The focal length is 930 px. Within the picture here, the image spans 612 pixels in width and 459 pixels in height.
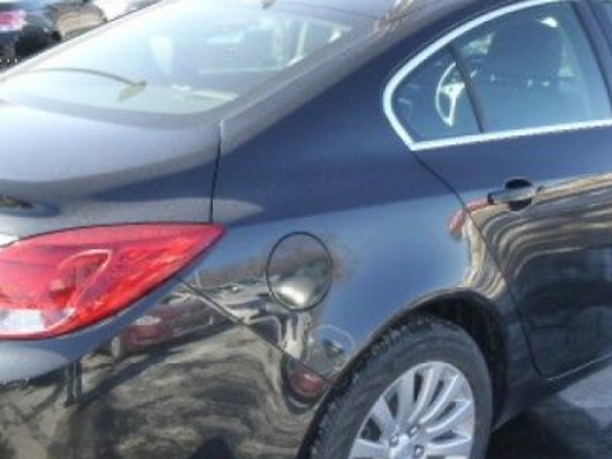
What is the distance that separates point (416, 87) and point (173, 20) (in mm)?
956

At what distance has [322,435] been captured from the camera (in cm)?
232

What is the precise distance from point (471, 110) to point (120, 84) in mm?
1033

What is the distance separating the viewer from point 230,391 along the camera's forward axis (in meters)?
2.12

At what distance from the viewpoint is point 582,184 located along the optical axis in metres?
2.91

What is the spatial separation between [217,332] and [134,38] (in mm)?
1341

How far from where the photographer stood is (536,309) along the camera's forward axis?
2824mm

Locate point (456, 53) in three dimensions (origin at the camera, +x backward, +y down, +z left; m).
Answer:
(-2.75, -0.52, -0.44)

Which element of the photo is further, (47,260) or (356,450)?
(356,450)

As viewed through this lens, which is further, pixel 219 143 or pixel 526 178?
pixel 526 178

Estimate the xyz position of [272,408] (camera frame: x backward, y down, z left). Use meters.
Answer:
(-2.18, 0.42, 0.08)

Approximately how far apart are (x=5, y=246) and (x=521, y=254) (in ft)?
4.80

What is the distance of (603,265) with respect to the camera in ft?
9.95

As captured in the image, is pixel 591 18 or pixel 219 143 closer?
pixel 219 143

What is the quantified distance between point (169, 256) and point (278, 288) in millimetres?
274

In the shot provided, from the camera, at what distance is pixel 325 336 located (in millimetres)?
2228

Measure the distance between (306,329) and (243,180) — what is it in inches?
14.9

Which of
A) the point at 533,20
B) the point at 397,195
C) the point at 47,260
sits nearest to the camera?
the point at 47,260

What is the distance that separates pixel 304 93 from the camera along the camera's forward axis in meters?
2.42

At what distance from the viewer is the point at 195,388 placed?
2077mm

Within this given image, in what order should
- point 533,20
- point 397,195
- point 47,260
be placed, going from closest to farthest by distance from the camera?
1. point 47,260
2. point 397,195
3. point 533,20

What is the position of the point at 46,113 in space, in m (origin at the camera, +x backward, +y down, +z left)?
(-2.55, -0.32, 0.71)

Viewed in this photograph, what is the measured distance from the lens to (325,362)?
7.35 ft
